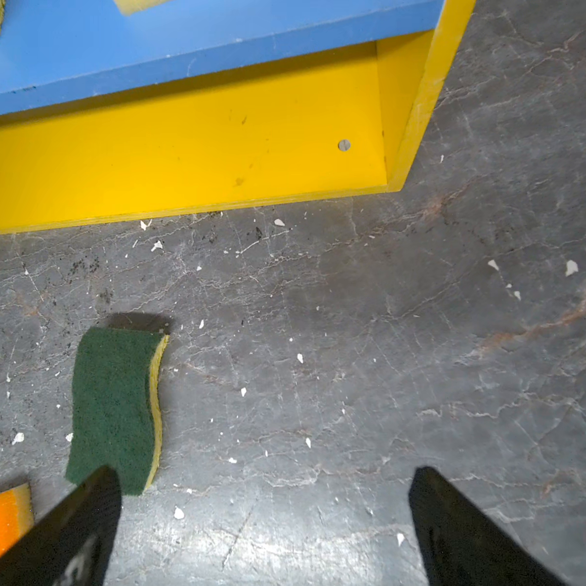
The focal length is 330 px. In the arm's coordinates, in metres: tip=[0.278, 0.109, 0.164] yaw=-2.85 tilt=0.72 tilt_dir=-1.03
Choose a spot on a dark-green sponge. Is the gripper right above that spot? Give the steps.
Dark-green sponge: pixel (115, 406)
Going straight down, the gripper lands at: (306, 416)
Offset right in the picture ≈ -0.140 m
Offset up in the picture ≈ 0.007 m
Picture right, in the arm's axes = (cos(yaw), sin(yaw)) = (cos(-2.85), sin(-2.85)) = (-0.958, -0.287)
Picture up, in the arm's axes = (-sin(yaw), cos(yaw)) = (0.287, -0.958)
Move = offset right × picture right + offset up × picture up = -0.140 × (-0.958, -0.287) + 0.007 × (0.287, -0.958) = (0.136, 0.033) m
New position = tip + move = (0.278, 0.109) + (0.136, 0.033) = (0.414, 0.142) m
Length of the move = √(0.136² + 0.033²) = 0.140 m
Lined up (within 0.02 m)? 0.140 ≥ 0.02, so no
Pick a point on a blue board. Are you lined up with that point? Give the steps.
Blue board: pixel (73, 52)
Going straight down, the gripper lands at: (306, 416)
Offset right in the picture ≈ -0.095 m
Offset up in the picture ≈ 0.171 m
Picture right, in the arm's axes = (cos(yaw), sin(yaw)) = (cos(-2.85), sin(-2.85)) = (-0.958, -0.287)
Picture up, in the arm's axes = (-sin(yaw), cos(yaw)) = (0.287, -0.958)
Move = offset right × picture right + offset up × picture up = -0.095 × (-0.958, -0.287) + 0.171 × (0.287, -0.958) = (0.140, -0.137) m
New position = tip + move = (0.278, 0.109) + (0.140, -0.137) = (0.418, -0.028) m
Length of the move = √(0.140² + (-0.137)²) = 0.196 m
Lined up (within 0.02 m)? 0.196 ≥ 0.02, so no
